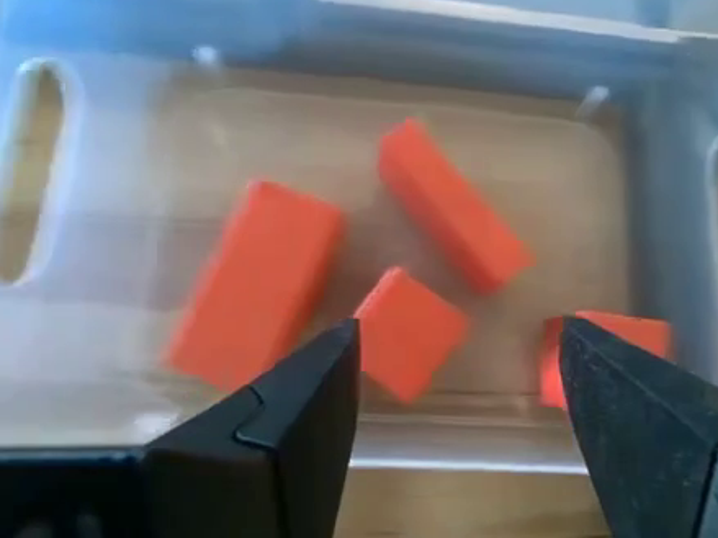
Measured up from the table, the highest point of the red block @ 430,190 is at 3.4 cm.
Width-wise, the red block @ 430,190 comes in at 2.2 cm.
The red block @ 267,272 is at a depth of 16.0 cm.
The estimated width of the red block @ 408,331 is 3.0 cm.
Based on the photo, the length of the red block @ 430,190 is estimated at 6.1 cm.
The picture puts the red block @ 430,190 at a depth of 17.3 cm.
